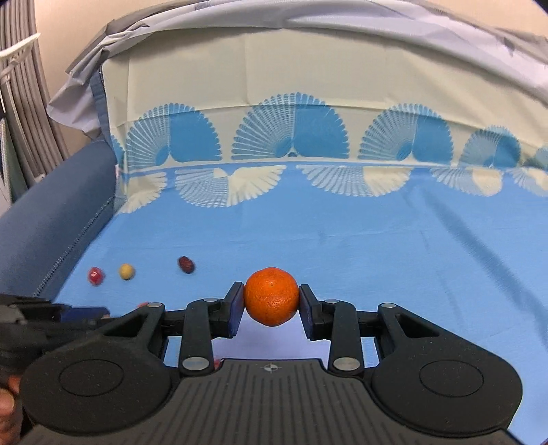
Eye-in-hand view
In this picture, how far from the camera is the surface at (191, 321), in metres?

0.081 metres

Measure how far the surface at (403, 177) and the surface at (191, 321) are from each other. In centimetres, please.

56.4 centimetres

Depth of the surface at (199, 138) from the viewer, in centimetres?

57.5 centimetres

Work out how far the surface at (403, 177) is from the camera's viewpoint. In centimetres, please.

51.7 centimetres

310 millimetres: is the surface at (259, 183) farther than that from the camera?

yes

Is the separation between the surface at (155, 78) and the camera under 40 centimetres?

no

